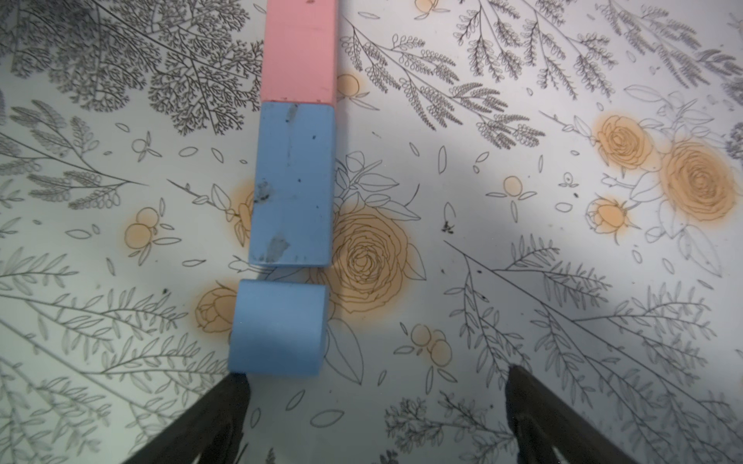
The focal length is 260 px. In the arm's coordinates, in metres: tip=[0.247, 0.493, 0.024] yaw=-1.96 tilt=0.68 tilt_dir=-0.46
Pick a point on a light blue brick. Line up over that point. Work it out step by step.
Light blue brick: pixel (291, 184)
Spot straight below the gripper: (375, 373)
Offset right in the image ≈ -0.035 m
Offset up in the image ≈ 0.069 m
Image right, in the arm's axes = (cos(yaw), sin(yaw)) = (cos(-1.96), sin(-1.96)) = (-0.379, -0.925)
Image up, in the arm's axes = (-sin(yaw), cos(yaw)) = (0.925, -0.379)
Move = offset right * image right + offset up * image up = -0.035 * (-0.379, -0.925) + 0.069 * (0.925, -0.379) = (0.077, 0.006) m
New position = tip + move = (0.247, 0.493) + (0.077, 0.006) = (0.324, 0.499) m
Distance to move = sqrt(0.077^2 + 0.006^2) = 0.077 m
Lined up to begin with (within 0.02 m)? 0.077 >= 0.02, so no
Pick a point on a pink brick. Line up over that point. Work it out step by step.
Pink brick: pixel (298, 53)
Spot straight below the gripper: (375, 373)
Offset right in the image ≈ -0.036 m
Offset up in the image ≈ 0.124 m
Image right, in the arm's axes = (cos(yaw), sin(yaw)) = (cos(-1.96), sin(-1.96)) = (-0.379, -0.925)
Image up, in the arm's axes = (-sin(yaw), cos(yaw)) = (0.925, -0.379)
Move = offset right * image right + offset up * image up = -0.036 * (-0.379, -0.925) + 0.124 * (0.925, -0.379) = (0.128, -0.014) m
New position = tip + move = (0.247, 0.493) + (0.128, -0.014) = (0.375, 0.479) m
Distance to move = sqrt(0.128^2 + (-0.014)^2) = 0.129 m
Lined up to begin with (within 0.02 m)? 0.129 >= 0.02, so no
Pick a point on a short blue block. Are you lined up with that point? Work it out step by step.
Short blue block: pixel (277, 329)
Spot straight below the gripper: (375, 373)
Offset right in the image ≈ -0.035 m
Offset up in the image ≈ 0.018 m
Image right, in the arm's axes = (cos(yaw), sin(yaw)) = (cos(-1.96), sin(-1.96)) = (-0.379, -0.925)
Image up, in the arm's axes = (-sin(yaw), cos(yaw)) = (0.925, -0.379)
Move = offset right * image right + offset up * image up = -0.035 * (-0.379, -0.925) + 0.018 * (0.925, -0.379) = (0.030, 0.026) m
New position = tip + move = (0.247, 0.493) + (0.030, 0.026) = (0.277, 0.519) m
Distance to move = sqrt(0.030^2 + 0.026^2) = 0.040 m
Lined up (within 0.02 m)? 0.040 >= 0.02, so no
